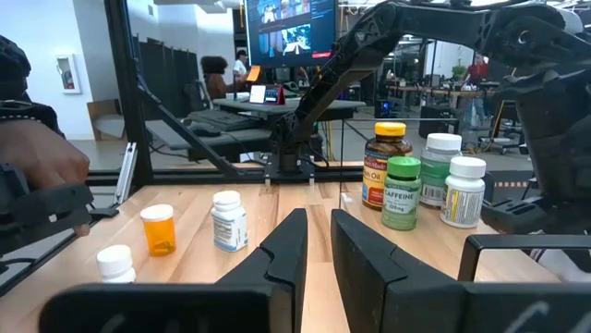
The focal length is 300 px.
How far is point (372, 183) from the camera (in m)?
0.475
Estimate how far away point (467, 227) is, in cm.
42.2
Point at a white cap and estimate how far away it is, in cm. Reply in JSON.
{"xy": [466, 166], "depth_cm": 40.3}
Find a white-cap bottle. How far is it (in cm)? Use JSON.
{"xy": [114, 257], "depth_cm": 32.7}
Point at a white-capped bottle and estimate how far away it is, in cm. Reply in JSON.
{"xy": [228, 213], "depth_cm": 43.7}
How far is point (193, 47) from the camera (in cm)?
500.9
